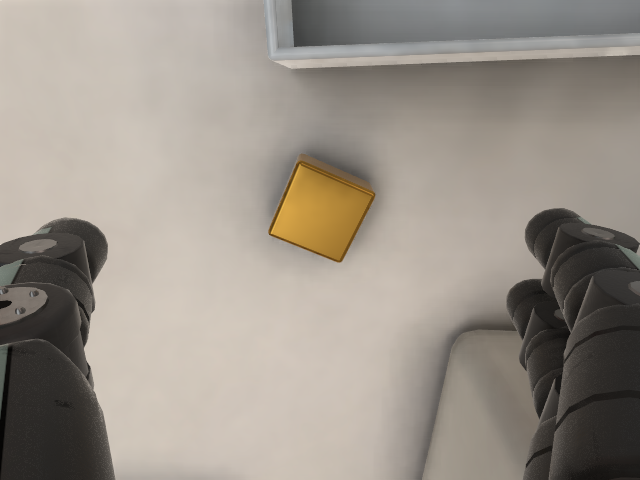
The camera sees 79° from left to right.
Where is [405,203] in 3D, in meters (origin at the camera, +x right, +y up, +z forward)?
(0.058, 0.025, 0.266)

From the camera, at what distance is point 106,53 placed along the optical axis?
9.03 inches

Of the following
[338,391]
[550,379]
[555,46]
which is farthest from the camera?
[338,391]

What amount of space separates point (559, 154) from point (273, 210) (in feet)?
0.63

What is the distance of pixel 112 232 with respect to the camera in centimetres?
27.2

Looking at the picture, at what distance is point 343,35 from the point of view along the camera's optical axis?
0.22 meters

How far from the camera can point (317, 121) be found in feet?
0.80

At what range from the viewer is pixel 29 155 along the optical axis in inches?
9.90

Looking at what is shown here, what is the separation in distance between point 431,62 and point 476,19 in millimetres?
36

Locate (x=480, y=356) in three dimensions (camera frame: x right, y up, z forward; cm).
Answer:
(10.9, -7.9, 26.5)

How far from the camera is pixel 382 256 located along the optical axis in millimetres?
281

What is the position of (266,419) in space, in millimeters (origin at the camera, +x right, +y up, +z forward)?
(-46, -156, 340)

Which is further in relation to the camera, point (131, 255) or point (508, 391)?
point (131, 255)

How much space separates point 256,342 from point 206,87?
7.41 inches

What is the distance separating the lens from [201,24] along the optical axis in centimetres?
22.4

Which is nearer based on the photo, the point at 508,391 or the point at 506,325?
the point at 508,391

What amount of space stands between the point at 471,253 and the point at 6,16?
1.058ft

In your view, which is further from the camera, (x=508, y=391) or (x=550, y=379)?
(x=508, y=391)

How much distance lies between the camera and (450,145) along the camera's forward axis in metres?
0.25

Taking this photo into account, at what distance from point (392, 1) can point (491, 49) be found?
0.365ft

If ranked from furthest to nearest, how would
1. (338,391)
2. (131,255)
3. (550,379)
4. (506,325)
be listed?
1. (338,391)
2. (506,325)
3. (131,255)
4. (550,379)

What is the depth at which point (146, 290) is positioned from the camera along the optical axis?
290mm

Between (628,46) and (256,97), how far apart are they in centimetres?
18.0
